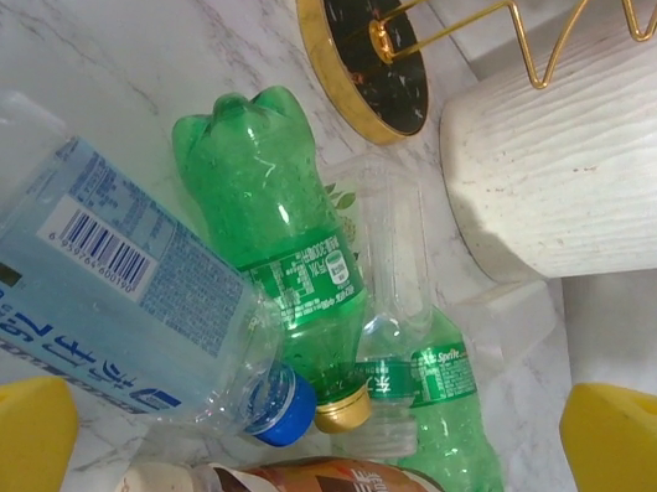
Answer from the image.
Suppose the image is mirrored top-to-bottom; is the green bottle located at [244, 158] then positioned higher in it than the blue cap located at [291, 402]?
=> no
Scanning this photo from top to bottom, which of the green bottle located at [244, 158] or the blue cap located at [291, 402] do you reach last?
=> the blue cap
